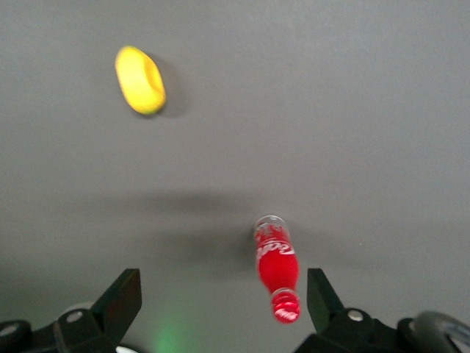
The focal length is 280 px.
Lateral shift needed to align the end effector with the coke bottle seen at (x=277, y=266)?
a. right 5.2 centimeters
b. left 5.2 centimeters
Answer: a. right 5.2 centimeters
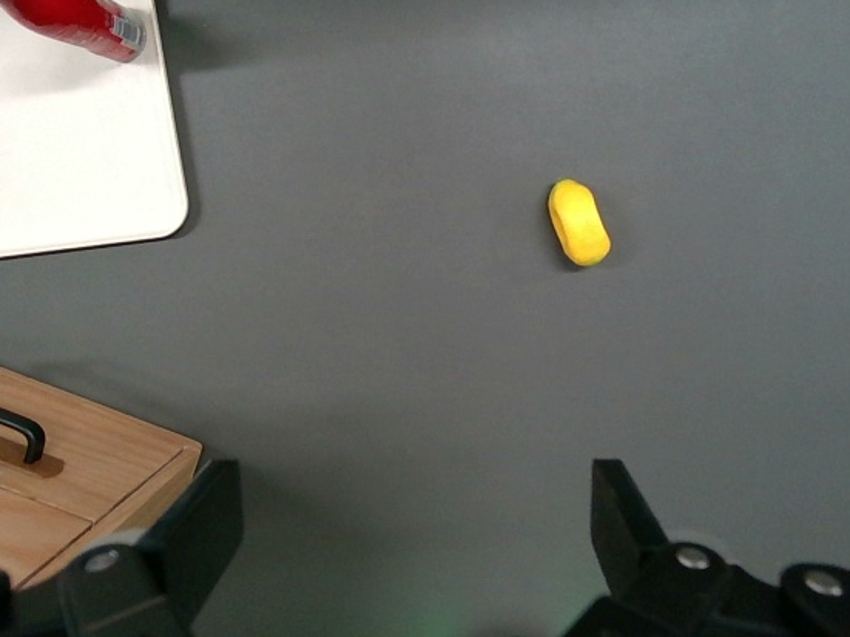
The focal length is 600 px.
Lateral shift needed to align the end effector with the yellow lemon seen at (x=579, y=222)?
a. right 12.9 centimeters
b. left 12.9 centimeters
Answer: a. right 12.9 centimeters
